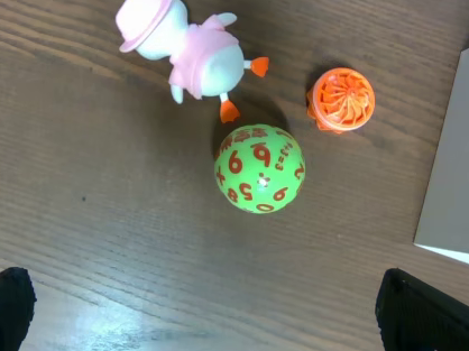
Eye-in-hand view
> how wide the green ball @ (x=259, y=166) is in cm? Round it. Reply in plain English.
roughly 6 cm
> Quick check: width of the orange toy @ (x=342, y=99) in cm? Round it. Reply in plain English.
About 5 cm, judging by the image.
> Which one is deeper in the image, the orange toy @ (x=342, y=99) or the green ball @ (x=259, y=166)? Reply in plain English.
Probably the orange toy.
